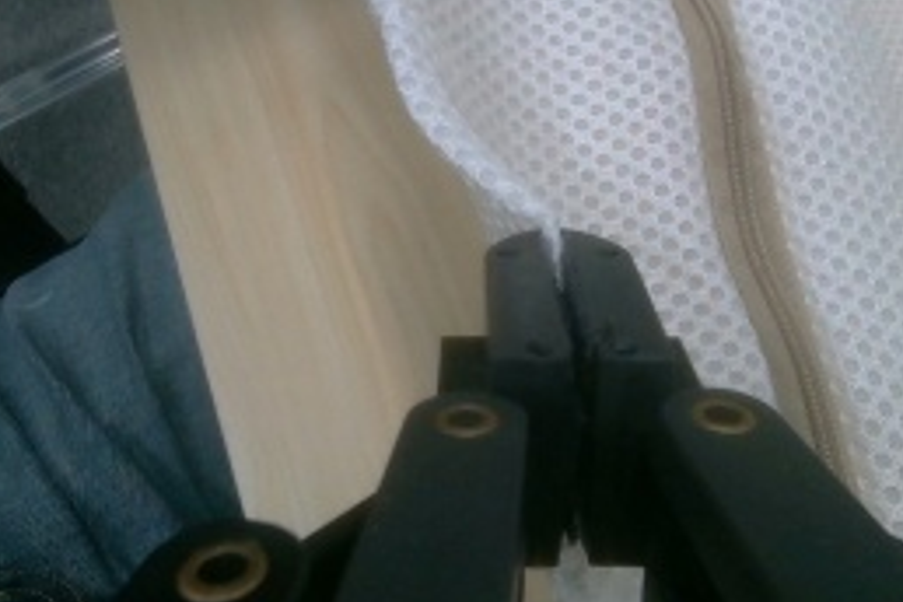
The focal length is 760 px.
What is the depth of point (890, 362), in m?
0.13
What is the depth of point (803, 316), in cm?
13.0
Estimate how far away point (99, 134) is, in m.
1.30
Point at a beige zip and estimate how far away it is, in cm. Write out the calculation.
Location: (736, 166)
Edge pixels: (704, 163), (762, 149)
Size in the image = sqrt((762 - 704)^2 + (163 - 149)^2) = 60 px
Physical size ≈ 1.1 cm
Depth = focal length * physical size / size in the image = 760 * 1.1 / 60 = 13.9 cm
